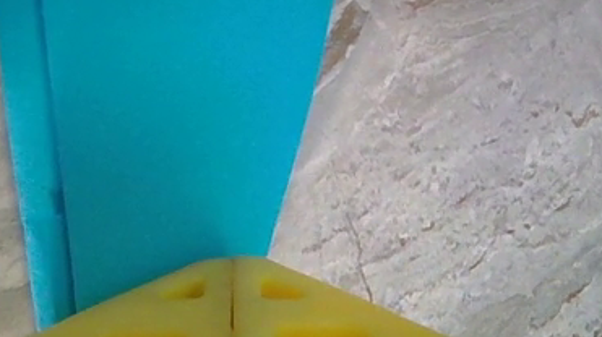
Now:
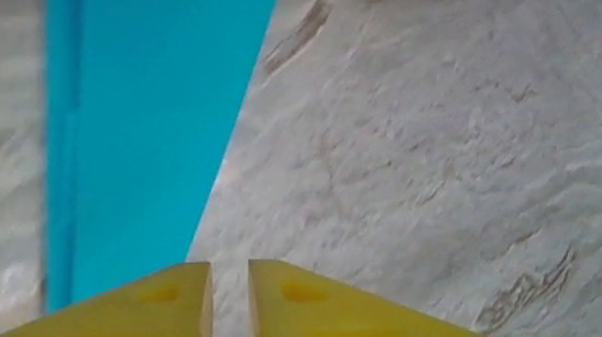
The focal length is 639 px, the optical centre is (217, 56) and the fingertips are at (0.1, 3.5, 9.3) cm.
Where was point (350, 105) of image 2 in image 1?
[387, 153]
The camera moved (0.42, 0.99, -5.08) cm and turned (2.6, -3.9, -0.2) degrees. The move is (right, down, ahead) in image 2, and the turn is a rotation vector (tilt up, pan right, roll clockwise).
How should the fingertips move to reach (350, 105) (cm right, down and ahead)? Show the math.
Same point in image 1: (387, 153)
Lens distortion: small
Corrected for the turn = (387, 153) rotated by (-2.6, 3.9, 0.2) degrees = (436, 186)
Shift in x = 436 - 350 = 86 px
Pixels from centre = 436 - 217 = 219 px
Depth = (focal length * move right - pixels from centre * move ahead) / shift = (639 * 0.42 - 219 * (-5.08)) / 86 = (268.38 - (-1112.52)) / 86 = 1380.9 / 86 = 16.1 cm
Right of the camera = (x - centre x) * depth / focal length = (350 - 217) * 16.1 / 639 = 3.4 cm
Down from the camera = (y - centre y) * depth / focal length = (105 - 56) * 16.1 / 639 = 1.2 cm
From the fingertips = (right, down, depth) - fingertips = (3.4, 1.2, 16.1) - (0.1, 3.5, 9.3) = (3.3, -2.3, 6.8) cm
Between the fingers? no
